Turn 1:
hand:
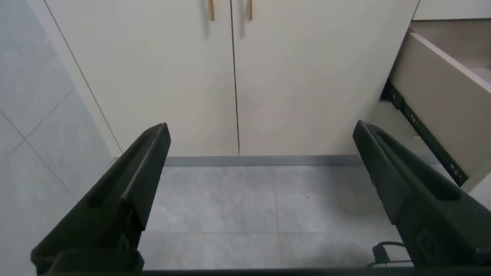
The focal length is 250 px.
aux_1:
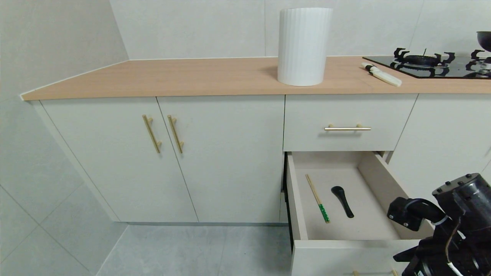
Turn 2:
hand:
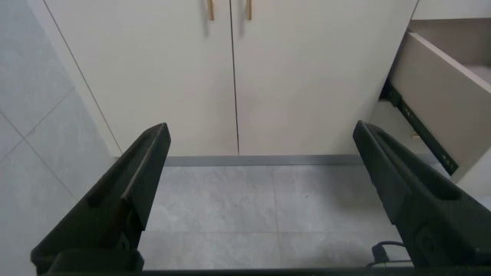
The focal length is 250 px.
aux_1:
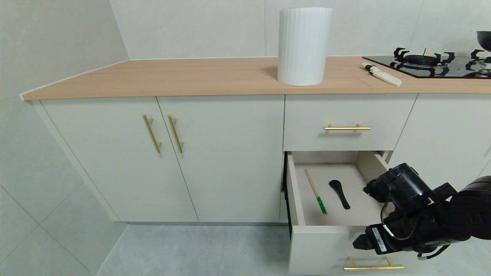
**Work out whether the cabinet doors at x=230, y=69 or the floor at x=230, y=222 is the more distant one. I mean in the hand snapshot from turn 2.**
The floor is the more distant one.

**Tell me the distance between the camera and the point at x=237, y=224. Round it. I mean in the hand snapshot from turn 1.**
The camera is 0.86 meters from the point at x=237, y=224.

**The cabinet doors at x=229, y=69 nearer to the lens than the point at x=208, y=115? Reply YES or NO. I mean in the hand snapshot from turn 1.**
YES

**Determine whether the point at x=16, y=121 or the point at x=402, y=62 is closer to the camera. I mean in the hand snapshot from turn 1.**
The point at x=16, y=121 is closer.

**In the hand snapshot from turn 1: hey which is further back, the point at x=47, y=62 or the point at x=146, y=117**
Farther: the point at x=146, y=117

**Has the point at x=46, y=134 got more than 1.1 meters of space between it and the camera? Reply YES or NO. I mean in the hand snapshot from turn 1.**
NO

